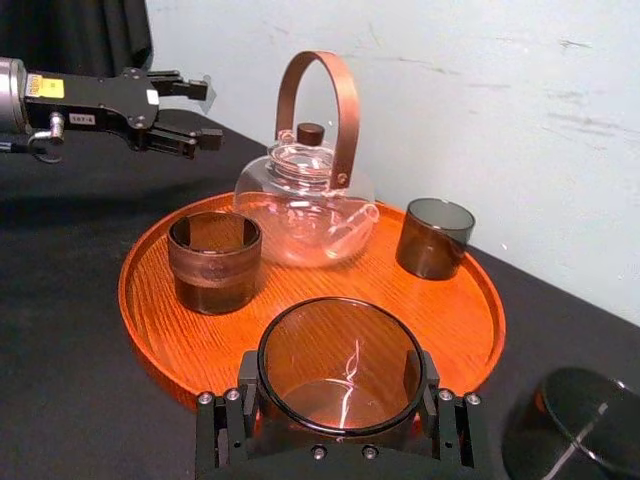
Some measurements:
Prompt: Any tray in view? Answer in JSON.
Response: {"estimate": true}

Prompt: quick check: the spot at (624, 371) or the spot at (151, 191) closer to cam? Answer in JSON.
Response: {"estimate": "spot at (624, 371)"}

Prompt: If I'm looking through this camera, how far away is the spot at (298, 362)? (in m) Answer in JSON.
Response: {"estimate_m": 0.194}

